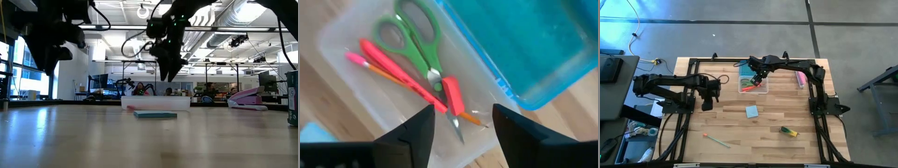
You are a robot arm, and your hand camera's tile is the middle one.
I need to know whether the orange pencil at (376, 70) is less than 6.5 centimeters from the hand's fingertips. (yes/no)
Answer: no
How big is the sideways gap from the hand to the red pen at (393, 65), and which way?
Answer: 0.083 meters to the left.
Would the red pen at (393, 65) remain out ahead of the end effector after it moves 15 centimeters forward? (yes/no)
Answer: no
